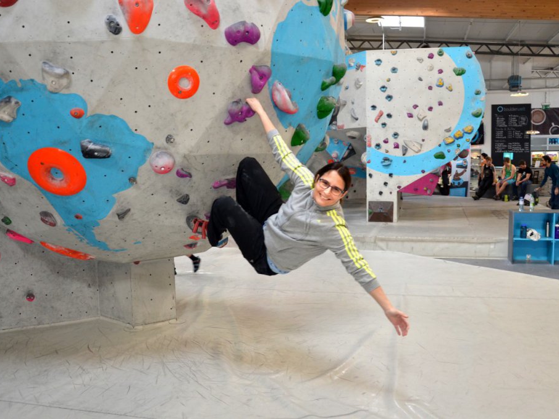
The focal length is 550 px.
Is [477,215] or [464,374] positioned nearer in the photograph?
[464,374]

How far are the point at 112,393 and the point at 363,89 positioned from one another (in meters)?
7.55

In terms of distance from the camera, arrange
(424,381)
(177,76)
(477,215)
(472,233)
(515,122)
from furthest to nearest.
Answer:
(515,122)
(477,215)
(472,233)
(424,381)
(177,76)

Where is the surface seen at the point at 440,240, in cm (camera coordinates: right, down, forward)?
(233, 46, 798)

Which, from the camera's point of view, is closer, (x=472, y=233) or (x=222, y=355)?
(x=222, y=355)

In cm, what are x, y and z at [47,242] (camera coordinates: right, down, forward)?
(-147, 21, 342)

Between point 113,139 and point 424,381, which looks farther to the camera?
point 424,381

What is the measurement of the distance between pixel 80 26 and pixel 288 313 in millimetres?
2880

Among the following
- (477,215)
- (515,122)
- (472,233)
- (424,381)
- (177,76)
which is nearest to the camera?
(177,76)

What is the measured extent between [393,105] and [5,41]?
7652 millimetres

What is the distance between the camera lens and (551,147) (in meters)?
21.8

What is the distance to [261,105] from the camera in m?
2.93

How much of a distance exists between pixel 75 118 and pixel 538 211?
258 inches

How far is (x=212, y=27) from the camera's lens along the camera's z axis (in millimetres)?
2622

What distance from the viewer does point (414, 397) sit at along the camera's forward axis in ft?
9.84

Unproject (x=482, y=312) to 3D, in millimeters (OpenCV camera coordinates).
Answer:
(1661, 846, 4507)

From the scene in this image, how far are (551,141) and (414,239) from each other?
1671 centimetres

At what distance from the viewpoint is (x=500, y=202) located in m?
14.2

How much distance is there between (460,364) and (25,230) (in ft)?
9.22

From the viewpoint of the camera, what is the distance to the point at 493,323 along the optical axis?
4241 millimetres

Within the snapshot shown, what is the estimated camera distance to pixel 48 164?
2736 mm

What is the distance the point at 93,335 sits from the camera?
4027mm

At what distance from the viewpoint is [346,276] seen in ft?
19.0
